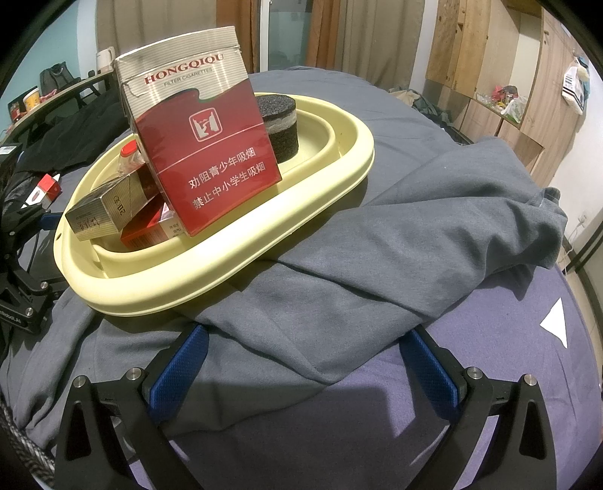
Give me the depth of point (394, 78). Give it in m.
About 1.355 m
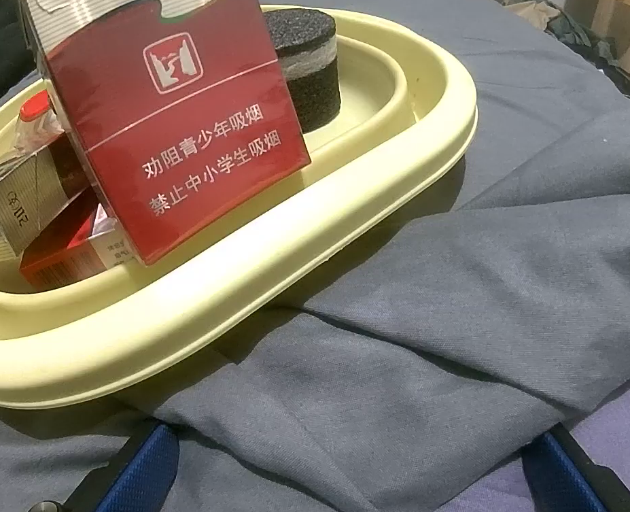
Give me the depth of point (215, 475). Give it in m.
About 0.104 m
